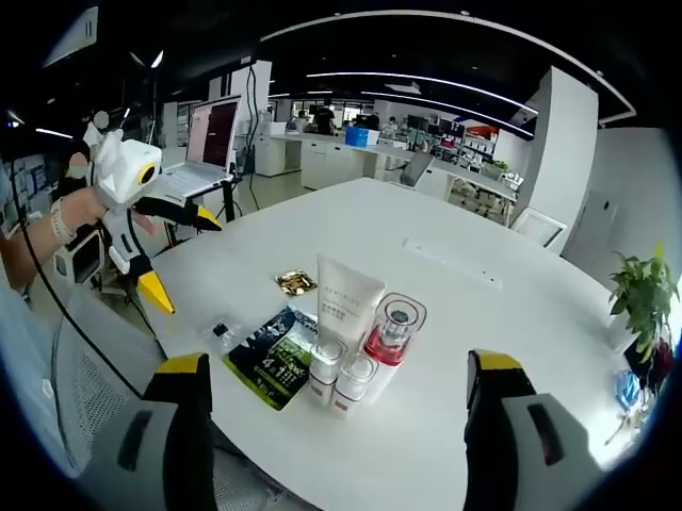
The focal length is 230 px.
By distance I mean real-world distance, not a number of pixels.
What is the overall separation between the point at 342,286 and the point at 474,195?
4.42 m

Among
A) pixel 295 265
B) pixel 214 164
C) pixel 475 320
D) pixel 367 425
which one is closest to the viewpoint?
pixel 367 425

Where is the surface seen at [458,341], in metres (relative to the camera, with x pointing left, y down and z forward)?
(-0.208, 0.149, 0.330)

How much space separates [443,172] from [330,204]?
6.036 ft

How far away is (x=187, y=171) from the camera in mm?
592

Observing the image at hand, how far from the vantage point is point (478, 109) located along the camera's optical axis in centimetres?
389.8

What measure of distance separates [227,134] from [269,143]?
10.499 ft

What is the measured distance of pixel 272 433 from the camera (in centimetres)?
19.0

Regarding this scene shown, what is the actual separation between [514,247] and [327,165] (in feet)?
8.55

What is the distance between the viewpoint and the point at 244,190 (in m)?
3.00

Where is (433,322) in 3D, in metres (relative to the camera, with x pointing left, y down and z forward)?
(-0.169, 0.120, 0.367)

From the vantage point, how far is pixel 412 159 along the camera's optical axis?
6.834ft

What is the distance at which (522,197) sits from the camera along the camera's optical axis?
197.0 cm

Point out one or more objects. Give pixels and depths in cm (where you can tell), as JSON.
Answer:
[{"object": "mesh chair", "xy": [85, 373]}, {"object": "laptop", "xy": [208, 138], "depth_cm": 55.2}]

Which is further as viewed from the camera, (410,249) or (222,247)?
(410,249)

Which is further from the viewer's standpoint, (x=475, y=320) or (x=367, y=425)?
(x=475, y=320)

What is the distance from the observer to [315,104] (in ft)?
15.99

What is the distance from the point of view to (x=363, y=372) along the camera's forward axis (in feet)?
0.55
